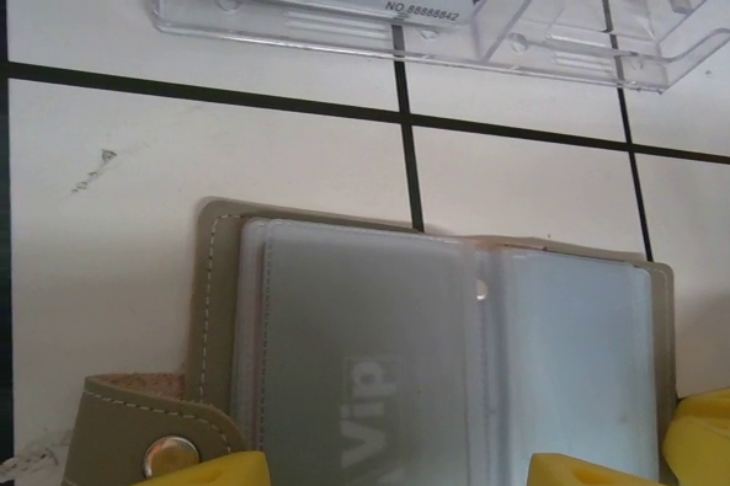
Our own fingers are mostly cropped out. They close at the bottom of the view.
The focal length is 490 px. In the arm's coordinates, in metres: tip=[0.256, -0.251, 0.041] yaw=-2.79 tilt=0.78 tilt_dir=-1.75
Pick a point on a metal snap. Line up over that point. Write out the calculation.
Metal snap: at (168, 457)
Spot straight below the gripper: (354, 461)
Offset right in the image ≈ -0.040 m
Offset up in the image ≈ 0.004 m
Image right, in the arm's axes = (cos(yaw), sin(yaw)) = (cos(-2.79), sin(-2.79)) = (-0.939, -0.344)
Image up, in the arm's axes = (-sin(yaw), cos(yaw)) = (0.344, -0.939)
Move = offset right × image right + offset up × image up = -0.040 × (-0.939, -0.344) + 0.004 × (0.344, -0.939) = (0.039, 0.010) m
New position = tip + move = (0.256, -0.251) + (0.039, 0.010) = (0.295, -0.241) m
Length of the move = √(0.039² + 0.010²) = 0.040 m
Already lined up (within 0.02 m)? 0.040 ≥ 0.02, so no
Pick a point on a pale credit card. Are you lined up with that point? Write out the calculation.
Pale credit card: at (371, 425)
Spot straight below the gripper: (354, 461)
Offset right in the image ≈ 0.004 m
Offset up in the image ≈ 0.008 m
Image right, in the arm's axes = (cos(yaw), sin(yaw)) = (cos(-2.79), sin(-2.79)) = (-0.939, -0.344)
Image up, in the arm's axes = (-sin(yaw), cos(yaw)) = (0.344, -0.939)
Move = offset right × image right + offset up × image up = 0.004 × (-0.939, -0.344) + 0.008 × (0.344, -0.939) = (-0.001, -0.009) m
New position = tip + move = (0.256, -0.251) + (-0.001, -0.009) = (0.255, -0.260) m
Length of the move = √((-0.001)² + (-0.009)²) = 0.009 m
Lined up (within 0.02 m)? 0.009 < 0.02, so yes
